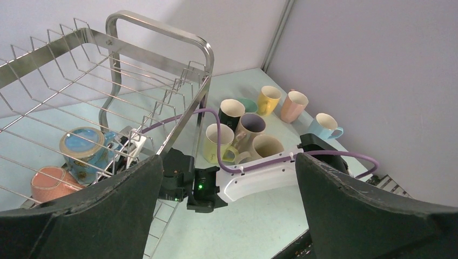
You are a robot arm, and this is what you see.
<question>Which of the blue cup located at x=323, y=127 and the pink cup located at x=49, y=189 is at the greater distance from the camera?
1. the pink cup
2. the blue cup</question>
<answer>2</answer>
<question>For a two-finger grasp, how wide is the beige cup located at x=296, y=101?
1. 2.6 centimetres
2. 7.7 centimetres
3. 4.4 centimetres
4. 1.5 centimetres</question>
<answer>2</answer>
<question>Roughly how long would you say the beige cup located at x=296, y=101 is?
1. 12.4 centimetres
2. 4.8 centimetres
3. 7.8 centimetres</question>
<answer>1</answer>
